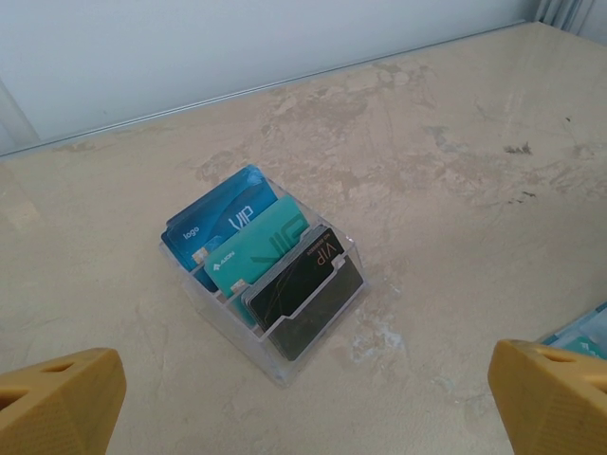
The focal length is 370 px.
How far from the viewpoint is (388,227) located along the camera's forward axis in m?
0.35

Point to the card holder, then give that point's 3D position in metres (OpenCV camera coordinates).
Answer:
(590,334), at (0.204, 0.077, 0.257)

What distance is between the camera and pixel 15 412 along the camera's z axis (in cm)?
6.3

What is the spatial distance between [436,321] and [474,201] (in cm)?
14.5

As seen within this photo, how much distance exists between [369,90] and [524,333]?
37.5 cm

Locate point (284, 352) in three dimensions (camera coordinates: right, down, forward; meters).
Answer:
(-0.010, 0.084, 0.243)

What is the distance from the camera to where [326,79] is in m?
0.55

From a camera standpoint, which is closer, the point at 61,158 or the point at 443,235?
the point at 443,235

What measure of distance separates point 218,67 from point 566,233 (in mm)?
522

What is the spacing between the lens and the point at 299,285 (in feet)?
0.85

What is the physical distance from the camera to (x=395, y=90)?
1.695 ft

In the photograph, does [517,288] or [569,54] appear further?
[569,54]

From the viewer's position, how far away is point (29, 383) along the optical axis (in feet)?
0.24

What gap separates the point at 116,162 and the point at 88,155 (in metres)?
0.04

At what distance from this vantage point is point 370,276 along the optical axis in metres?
0.31

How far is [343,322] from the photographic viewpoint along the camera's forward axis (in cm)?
28.2

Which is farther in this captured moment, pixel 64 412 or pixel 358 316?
pixel 358 316

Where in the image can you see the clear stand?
[204, 303]

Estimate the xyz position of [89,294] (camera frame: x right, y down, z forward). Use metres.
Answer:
(-0.179, 0.059, 0.312)
